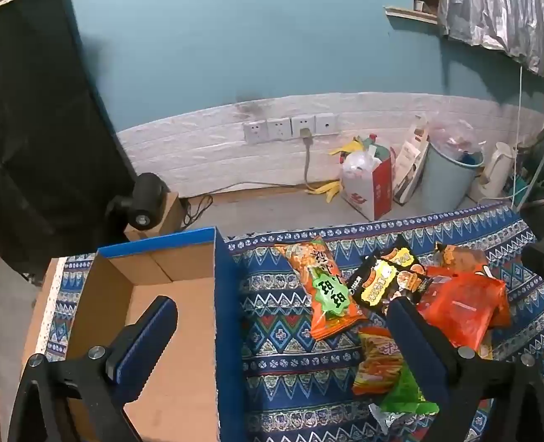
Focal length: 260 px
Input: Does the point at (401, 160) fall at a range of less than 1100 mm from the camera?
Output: yes
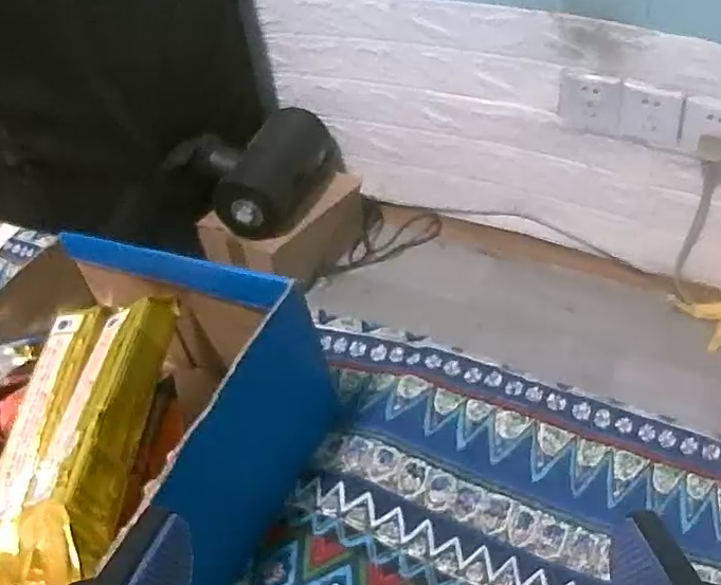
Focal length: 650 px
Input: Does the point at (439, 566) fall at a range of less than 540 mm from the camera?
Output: yes
